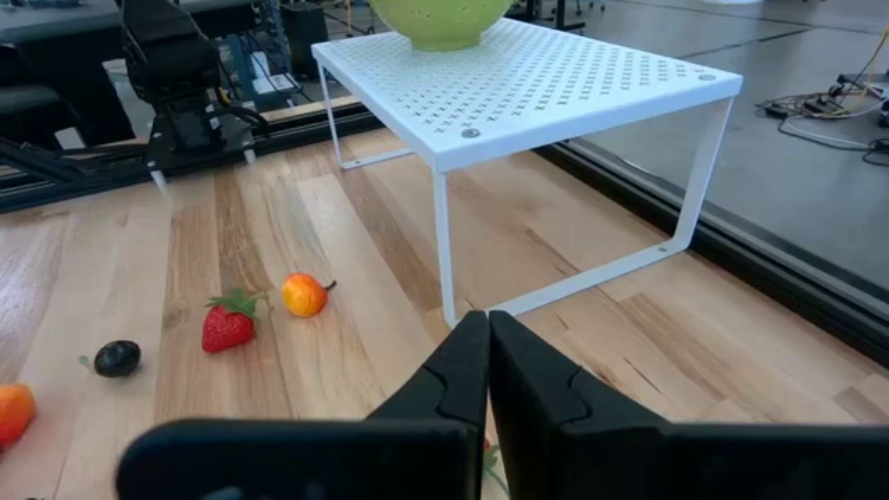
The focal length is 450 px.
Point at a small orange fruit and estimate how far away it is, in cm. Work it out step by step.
Pixel: (303, 293)
Edges: (282, 289), (326, 302)
Size in the image = sqrt((326 - 282)^2 + (302 - 289)^2) = 46 px
Real size: about 3.3 cm
Distance = focal length * real size / size in the image = 450 * 3.3 / 46 = 32.3 cm
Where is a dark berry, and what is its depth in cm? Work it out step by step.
Pixel: (115, 357)
Edges: (117, 340), (117, 377)
Size in the image = 377 - 340 = 37 px
Real size: about 2.3 cm
Distance = focal length * real size / size in the image = 450 * 2.3 / 37 = 28.0 cm
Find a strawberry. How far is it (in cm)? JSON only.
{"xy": [229, 324], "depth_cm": 30.2}
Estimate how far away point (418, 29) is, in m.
0.379
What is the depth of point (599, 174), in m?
0.454
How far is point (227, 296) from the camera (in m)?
0.359
